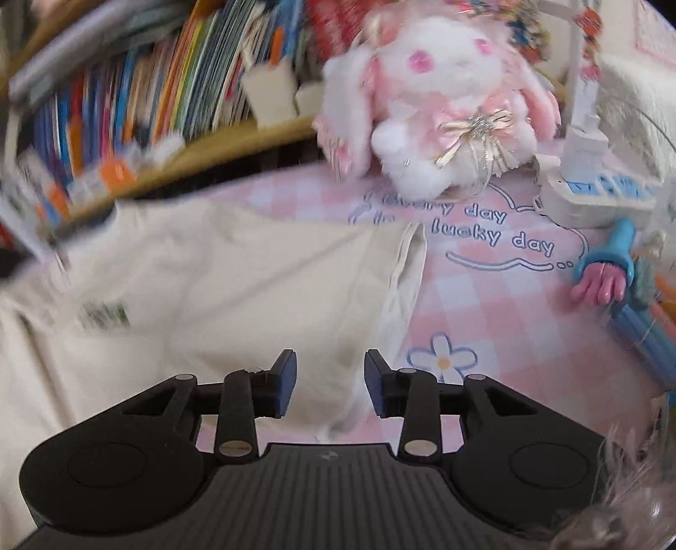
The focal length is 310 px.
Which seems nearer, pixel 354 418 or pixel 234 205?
pixel 354 418

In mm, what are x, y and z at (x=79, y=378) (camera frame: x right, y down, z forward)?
(-240, 91, 224)

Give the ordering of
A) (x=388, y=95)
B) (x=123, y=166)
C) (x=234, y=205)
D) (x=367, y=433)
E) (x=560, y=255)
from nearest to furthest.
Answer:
(x=367, y=433), (x=560, y=255), (x=388, y=95), (x=234, y=205), (x=123, y=166)

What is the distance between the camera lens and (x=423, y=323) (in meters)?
0.18

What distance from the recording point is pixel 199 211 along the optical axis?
1.006ft

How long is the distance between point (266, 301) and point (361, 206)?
107 mm

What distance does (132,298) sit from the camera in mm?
258

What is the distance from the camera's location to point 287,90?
1.028 feet

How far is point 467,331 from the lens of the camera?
0.17m

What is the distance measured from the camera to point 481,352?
6.41 inches

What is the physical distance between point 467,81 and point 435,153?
6.8cm

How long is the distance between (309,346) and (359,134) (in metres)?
0.18

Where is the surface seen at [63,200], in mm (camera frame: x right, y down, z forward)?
(-455, -142, 385)

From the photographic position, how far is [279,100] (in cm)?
32.0

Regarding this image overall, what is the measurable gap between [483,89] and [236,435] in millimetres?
274

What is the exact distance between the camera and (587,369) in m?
0.14

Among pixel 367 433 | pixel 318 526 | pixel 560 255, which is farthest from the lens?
pixel 560 255

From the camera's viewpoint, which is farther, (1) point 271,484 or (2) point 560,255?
(2) point 560,255

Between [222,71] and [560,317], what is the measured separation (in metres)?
0.44

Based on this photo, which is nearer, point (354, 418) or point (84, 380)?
point (354, 418)

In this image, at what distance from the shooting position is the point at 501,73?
0.19m

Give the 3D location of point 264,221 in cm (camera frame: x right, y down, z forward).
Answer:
(-5.6, -5.4, 26.9)

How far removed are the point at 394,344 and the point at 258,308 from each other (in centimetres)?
9.8
